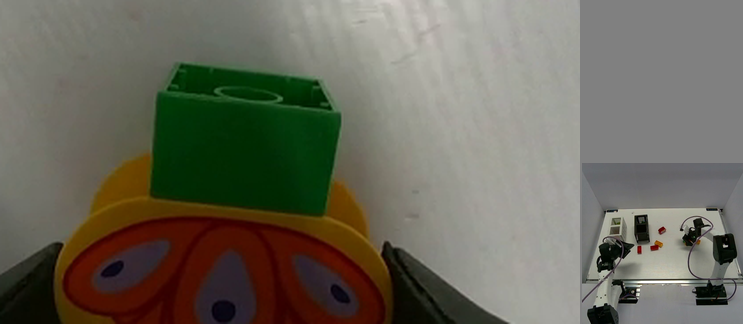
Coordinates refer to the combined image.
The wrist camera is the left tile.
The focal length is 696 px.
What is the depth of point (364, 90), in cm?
14.9
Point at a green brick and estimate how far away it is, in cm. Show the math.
Position in the image: (243, 133)
Endpoints: (154, 128), (335, 150)
Span in the image = √((335 - 154)² + (150 - 128)²) = 182 px
Actual span ≈ 3.1 cm
Depth = focal length × actual span / span in the image = 696 × 3.1 / 182 = 11.9 cm
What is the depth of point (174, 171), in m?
0.12
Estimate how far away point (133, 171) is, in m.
0.14
